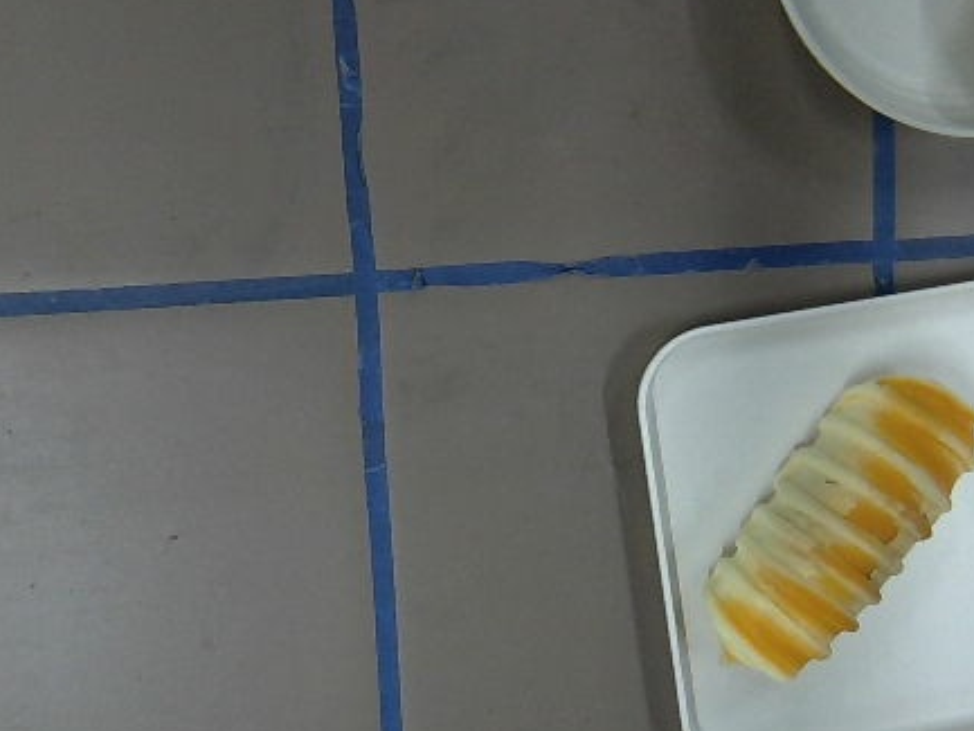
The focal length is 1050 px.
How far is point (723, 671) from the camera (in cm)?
49.3
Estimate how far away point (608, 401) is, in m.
0.476
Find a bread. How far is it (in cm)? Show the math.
Pixel: (858, 493)
Endpoints: (732, 657), (943, 388)
Size in the image = √((943 − 732)² + (657 − 388)²) = 342 px
Real size ≈ 14.7 cm
Distance = focal length × real size / size in the image = 1050 × 14.7 / 342 = 45.1 cm
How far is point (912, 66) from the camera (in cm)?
45.8
